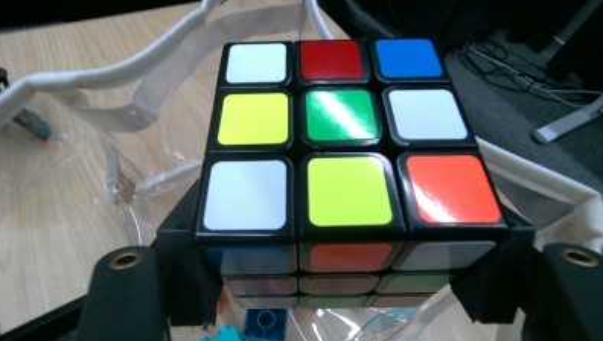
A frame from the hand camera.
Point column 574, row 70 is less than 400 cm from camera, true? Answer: yes
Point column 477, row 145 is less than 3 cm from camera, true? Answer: no
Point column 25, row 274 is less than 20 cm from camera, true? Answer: no
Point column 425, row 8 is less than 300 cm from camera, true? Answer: yes
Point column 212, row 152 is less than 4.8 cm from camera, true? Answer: no
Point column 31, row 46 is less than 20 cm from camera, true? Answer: no
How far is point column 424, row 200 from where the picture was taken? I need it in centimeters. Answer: 6.7 cm
